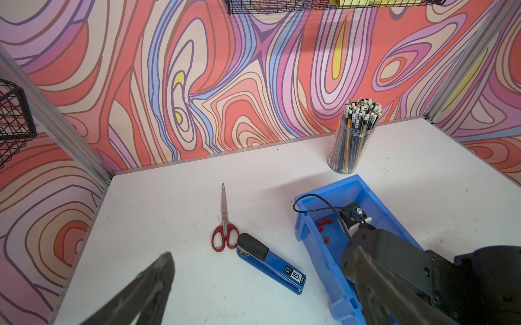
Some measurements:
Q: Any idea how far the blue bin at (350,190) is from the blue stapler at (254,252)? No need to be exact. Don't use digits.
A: Twenty-four centimetres.
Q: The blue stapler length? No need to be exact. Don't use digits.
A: Fourteen centimetres.
